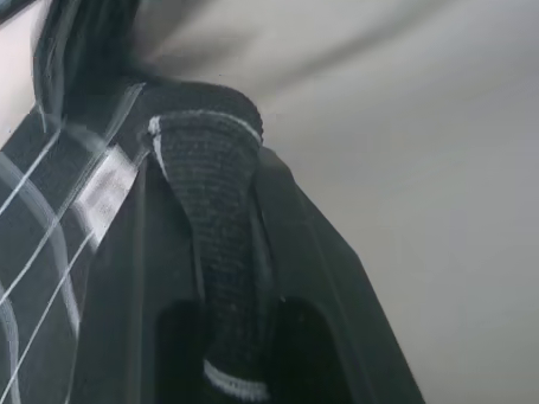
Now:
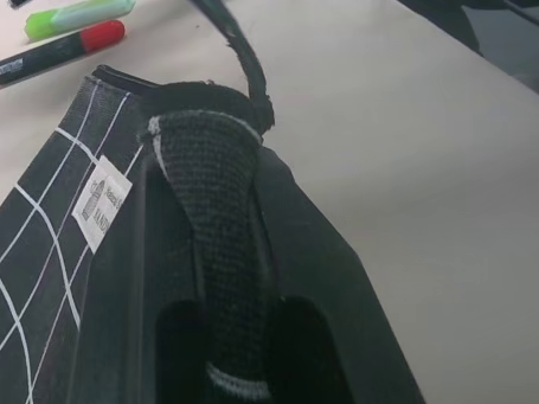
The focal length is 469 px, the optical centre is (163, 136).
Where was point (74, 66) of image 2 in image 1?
out of view
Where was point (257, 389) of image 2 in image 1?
on the gripper
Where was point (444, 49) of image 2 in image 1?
out of view
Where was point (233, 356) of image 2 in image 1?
on the gripper
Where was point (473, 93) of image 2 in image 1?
out of view
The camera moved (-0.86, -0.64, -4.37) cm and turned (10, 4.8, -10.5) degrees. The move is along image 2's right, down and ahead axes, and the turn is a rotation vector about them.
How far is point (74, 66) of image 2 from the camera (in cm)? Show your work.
In image 1: out of view, so can't triangulate
Depth ≈ 38.8 cm
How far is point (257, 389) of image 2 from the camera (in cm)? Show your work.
In image 1: it moves with the camera, so can't triangulate
Depth ≈ 6.2 cm
